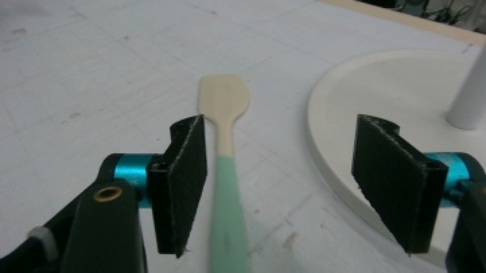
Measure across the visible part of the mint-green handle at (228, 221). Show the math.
Actual span ~ 1.8 cm
Endpoints: (212, 221), (244, 221)
Span in pixels = 244 - 212 = 32 px
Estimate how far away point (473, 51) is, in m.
0.29
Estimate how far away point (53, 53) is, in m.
0.33
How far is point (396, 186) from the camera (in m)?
0.08
